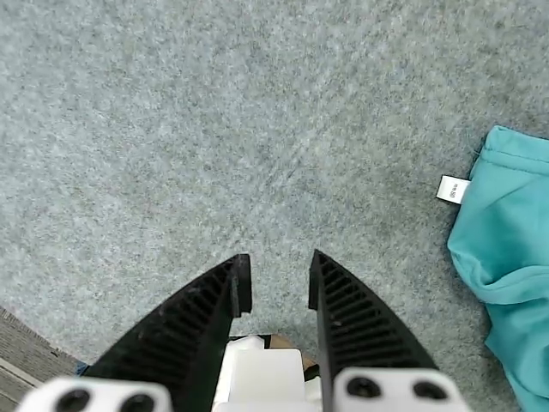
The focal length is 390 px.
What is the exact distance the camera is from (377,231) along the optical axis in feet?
0.797

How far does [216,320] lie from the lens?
0.104 meters

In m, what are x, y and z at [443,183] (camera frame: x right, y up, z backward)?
(0.106, 0.011, -0.232)

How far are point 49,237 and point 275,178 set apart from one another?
0.487 feet

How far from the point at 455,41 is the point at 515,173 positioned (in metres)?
0.079

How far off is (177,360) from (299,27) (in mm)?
186

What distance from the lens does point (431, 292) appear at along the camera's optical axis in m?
0.253

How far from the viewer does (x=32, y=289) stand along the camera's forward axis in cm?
25.9

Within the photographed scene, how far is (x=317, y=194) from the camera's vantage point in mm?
237

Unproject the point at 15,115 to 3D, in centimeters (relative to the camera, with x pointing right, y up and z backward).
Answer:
(-14.6, 5.0, -22.9)

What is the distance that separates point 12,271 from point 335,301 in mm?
239

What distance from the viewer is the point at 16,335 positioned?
49.51 inches

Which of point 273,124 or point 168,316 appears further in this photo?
point 273,124

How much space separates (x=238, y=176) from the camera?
235 millimetres

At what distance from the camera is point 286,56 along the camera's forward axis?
8.54 inches

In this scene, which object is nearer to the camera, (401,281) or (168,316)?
(168,316)

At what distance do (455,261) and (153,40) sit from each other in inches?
8.49

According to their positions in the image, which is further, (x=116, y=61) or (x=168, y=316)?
(x=116, y=61)

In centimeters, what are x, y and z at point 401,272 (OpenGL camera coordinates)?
(8.8, -4.5, -24.9)

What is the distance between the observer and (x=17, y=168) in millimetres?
237

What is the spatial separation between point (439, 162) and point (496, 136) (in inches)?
1.24
